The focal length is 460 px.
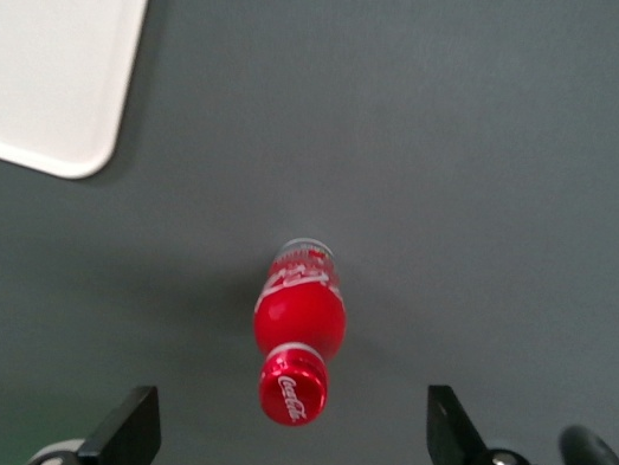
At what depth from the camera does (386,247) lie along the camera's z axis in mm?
357

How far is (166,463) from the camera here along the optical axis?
0.401 meters

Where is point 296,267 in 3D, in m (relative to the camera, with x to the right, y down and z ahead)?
(-0.008, 0.022, 0.277)

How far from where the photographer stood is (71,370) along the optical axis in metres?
0.380

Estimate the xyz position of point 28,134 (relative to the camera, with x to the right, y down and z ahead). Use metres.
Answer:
(-0.205, -0.072, 0.335)

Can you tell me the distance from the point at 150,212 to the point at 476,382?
0.303 metres

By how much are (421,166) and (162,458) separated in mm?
334

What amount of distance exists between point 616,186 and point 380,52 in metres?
0.210

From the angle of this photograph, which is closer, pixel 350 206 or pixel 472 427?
pixel 472 427

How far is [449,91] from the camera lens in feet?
1.086

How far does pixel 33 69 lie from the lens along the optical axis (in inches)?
12.81

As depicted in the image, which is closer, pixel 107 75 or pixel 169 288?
pixel 107 75

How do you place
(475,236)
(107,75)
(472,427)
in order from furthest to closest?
1. (475,236)
2. (107,75)
3. (472,427)

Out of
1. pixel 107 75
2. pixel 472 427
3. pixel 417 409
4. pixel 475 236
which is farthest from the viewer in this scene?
pixel 417 409

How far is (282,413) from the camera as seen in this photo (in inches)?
7.35

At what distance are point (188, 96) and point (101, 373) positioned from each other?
0.238 meters

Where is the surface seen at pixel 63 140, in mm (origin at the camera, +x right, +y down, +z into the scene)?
(-181, -68, 337)

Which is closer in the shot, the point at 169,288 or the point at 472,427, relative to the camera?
the point at 472,427

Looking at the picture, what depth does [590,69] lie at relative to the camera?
328 millimetres

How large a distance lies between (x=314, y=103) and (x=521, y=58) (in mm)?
153

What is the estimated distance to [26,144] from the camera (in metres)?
0.337

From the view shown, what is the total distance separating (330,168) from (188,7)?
150 mm

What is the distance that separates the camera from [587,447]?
27.1cm
